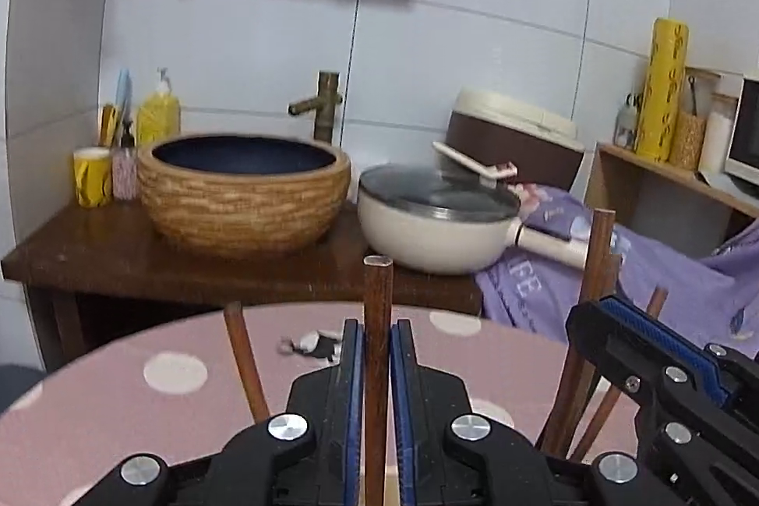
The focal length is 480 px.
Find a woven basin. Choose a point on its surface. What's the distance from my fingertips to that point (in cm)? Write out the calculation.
Where the fingertips would meet: at (373, 334), depth ≈ 13.1 cm
Woven basin: at (228, 196), depth ≈ 66.5 cm
Ahead = object depth - fingertip depth = 66.5 - 13.1 = 53.4 cm
Right of the fingertips ≈ -20.7 cm
Down from the fingertips ≈ -5.4 cm
Distance = √(ahead² + right² + down²) = √(53.4² + (-20.7)² + (-5.4)²) = 57.5 cm
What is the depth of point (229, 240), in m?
0.70
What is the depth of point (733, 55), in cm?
90.2
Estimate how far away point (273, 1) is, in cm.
98.2
